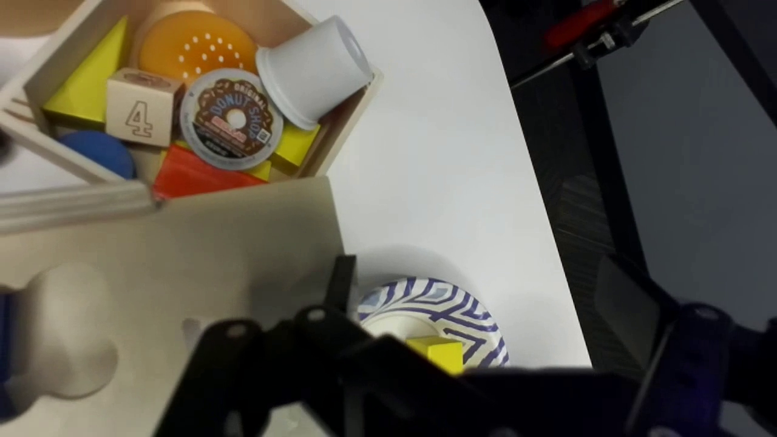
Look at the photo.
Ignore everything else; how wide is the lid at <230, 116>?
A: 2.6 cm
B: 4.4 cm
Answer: B
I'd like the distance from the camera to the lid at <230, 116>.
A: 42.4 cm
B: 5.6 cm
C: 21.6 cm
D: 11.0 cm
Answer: C
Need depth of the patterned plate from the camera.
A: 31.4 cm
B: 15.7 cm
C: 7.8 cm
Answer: A
